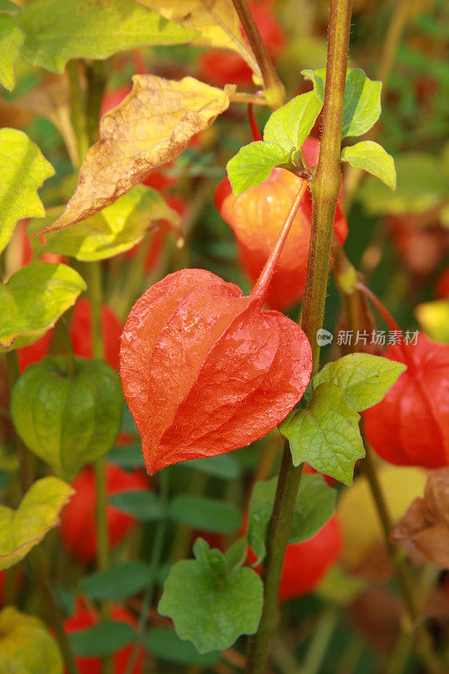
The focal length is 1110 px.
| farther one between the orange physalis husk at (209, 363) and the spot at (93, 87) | the spot at (93, 87) |
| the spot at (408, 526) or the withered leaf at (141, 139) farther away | the spot at (408, 526) |
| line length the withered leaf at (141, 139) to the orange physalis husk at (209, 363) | 6.3 cm |
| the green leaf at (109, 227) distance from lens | 33.3 cm |
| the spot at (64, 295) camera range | 30.1 cm |
